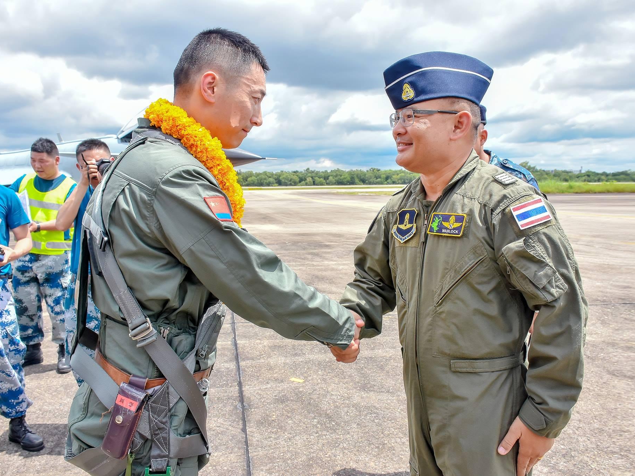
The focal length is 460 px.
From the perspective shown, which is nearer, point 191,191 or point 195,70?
point 191,191

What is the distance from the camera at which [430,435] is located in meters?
1.98

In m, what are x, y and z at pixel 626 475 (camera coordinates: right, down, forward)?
(2.02, 1.55, 3.02)

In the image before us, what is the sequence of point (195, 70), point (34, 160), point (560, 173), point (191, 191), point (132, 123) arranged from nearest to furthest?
point (191, 191) < point (195, 70) < point (34, 160) < point (132, 123) < point (560, 173)

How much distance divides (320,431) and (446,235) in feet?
7.36

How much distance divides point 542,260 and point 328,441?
2347mm

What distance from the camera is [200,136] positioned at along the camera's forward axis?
193 centimetres

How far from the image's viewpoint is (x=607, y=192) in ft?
169

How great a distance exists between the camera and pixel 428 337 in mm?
1941

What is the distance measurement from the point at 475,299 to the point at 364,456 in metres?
1.89

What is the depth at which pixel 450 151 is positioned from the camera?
2046mm

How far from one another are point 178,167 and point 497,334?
139cm

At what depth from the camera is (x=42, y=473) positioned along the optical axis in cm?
309

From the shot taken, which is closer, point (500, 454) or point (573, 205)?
point (500, 454)

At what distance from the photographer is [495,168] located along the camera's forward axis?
205 centimetres

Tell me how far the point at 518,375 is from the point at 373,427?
6.50ft

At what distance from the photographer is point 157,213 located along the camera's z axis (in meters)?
1.63

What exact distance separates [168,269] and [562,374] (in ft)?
4.90

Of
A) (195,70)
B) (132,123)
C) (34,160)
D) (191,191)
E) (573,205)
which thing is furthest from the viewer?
(573,205)

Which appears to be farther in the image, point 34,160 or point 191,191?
point 34,160

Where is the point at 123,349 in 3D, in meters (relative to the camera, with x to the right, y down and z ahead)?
(-0.74, 0.43, 1.74)

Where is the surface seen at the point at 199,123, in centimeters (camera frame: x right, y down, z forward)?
(-53, -51, 203)

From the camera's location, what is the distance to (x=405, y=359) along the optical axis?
6.90 feet
